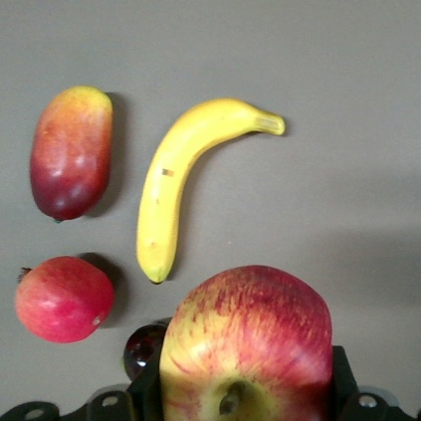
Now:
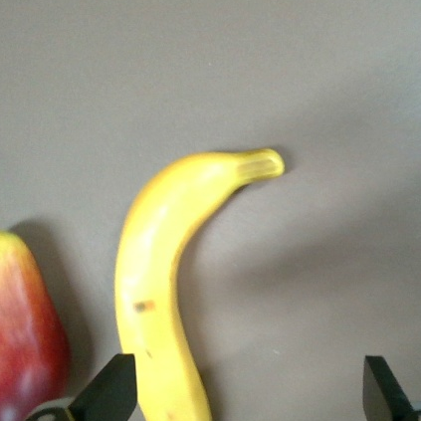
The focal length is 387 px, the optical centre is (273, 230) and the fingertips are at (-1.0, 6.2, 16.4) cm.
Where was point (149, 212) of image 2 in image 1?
[194, 120]
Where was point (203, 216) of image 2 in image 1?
[223, 137]
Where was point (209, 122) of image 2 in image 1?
[252, 84]
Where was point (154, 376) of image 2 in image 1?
[154, 217]
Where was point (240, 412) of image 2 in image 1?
[193, 263]
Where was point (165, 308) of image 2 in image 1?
[178, 179]
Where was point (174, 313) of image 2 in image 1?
[182, 186]
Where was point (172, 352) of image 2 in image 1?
[170, 207]
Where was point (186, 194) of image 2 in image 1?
[219, 120]
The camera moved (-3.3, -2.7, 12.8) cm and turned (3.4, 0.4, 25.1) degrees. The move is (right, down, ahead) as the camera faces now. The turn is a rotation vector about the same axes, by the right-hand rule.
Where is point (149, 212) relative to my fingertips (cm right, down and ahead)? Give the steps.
In image 1: (194, 120)
Lens distortion: small
Corrected for the turn = (194, 120) rotated by (-3.4, -0.4, -25.1) degrees = (158, 187)
Shift in y = 187 - 212 = -25 px
Pixels from centre = 187 - 230 = -43 px
Depth = (focal length · move down - pixels from centre · move ahead) / shift = (387 · (-2.7) - (-43) · 12.8) / (-25) = (-1044.9 - (-550.4)) / (-25) = -494.5 / (-25) = 19.8 cm
Right of the camera = (x - centre x) · depth / focal length = (149 - 273) · 19.8 / 387 = -6.3 cm
Down from the camera = (y - centre y) · depth / focal length = (212 - 230) · 19.8 / 387 = -0.9 cm
From the fingertips = (right, down, depth) - fingertips = (-6.3, -0.9, 19.8) - (-1.0, 6.2, 16.4) = (-5.3, -7.1, 3.4) cm
Between the fingers? no
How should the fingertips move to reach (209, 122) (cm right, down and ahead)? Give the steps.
In image 1: (252, 84)
Lens distortion: small
Corrected for the turn = (252, 84) rotated by (-3.4, -0.4, -25.1) degrees = (196, 132)
Shift in x = 196 - 209 = -13 px
Pixels from centre = 196 - 273 = -77 px
Depth = (focal length · move right - pixels from centre · move ahead) / shift = (387 · (-3.3) - (-77) · 12.8) / (-13) = (-1277.1 - (-985.6)) / (-13) = -291.5 / (-13) = 22.4 cm
Right of the camera = (x - centre x) · depth / focal length = (209 - 273) · 22.4 / 387 = -3.7 cm
Down from the camera = (y - centre y) · depth / focal length = (122 - 230) · 22.4 / 387 = -6.3 cm
From the fingertips = (right, down, depth) - fingertips = (-3.7, -6.3, 22.4) - (-1.0, 6.2, 16.4) = (-2.7, -12.5, 6.0) cm
Between the fingers? no
